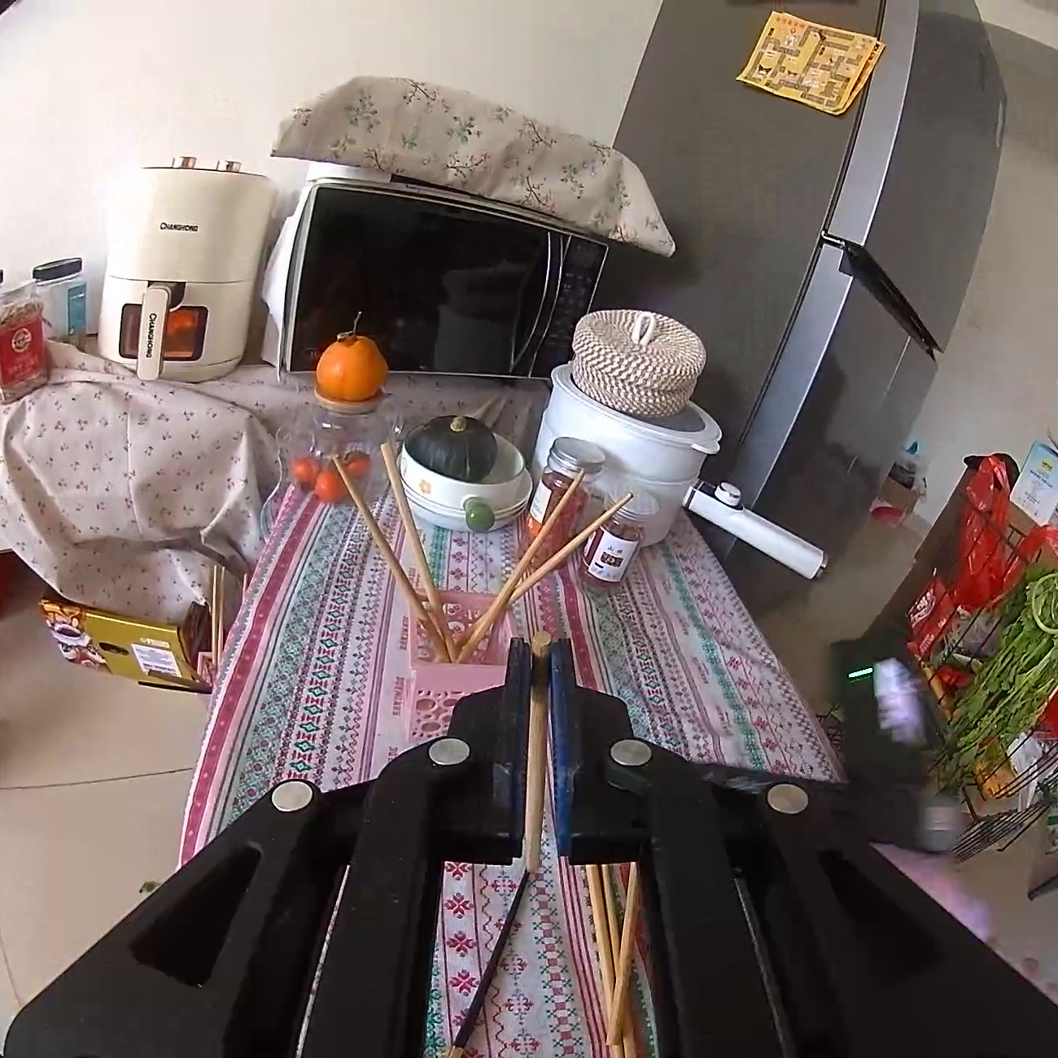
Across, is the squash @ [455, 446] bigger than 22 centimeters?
nope

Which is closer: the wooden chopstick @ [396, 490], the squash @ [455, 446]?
the wooden chopstick

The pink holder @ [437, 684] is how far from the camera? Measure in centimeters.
roughly 33.0 centimeters

